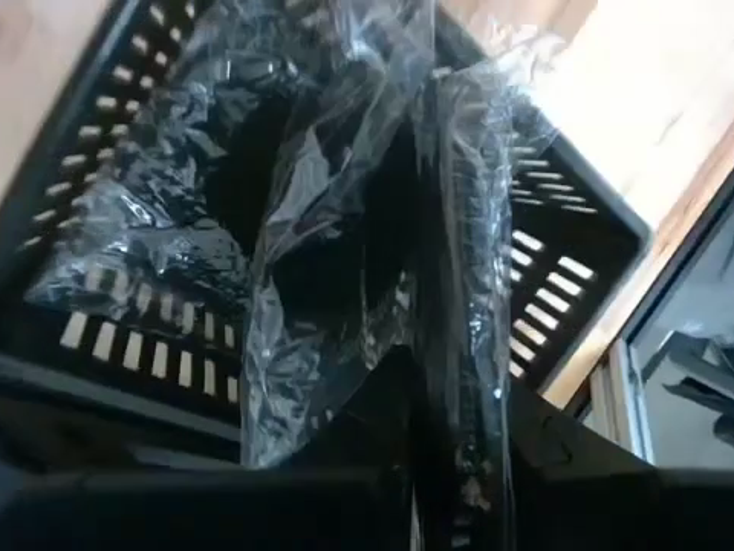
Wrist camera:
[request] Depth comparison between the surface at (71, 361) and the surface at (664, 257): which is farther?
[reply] surface at (664, 257)
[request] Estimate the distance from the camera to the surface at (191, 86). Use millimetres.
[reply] 112
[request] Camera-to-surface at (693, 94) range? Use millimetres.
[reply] 211
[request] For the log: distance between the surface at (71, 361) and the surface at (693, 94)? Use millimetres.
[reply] 253
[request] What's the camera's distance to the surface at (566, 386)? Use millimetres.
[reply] 256
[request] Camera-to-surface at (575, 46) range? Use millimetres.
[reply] 181
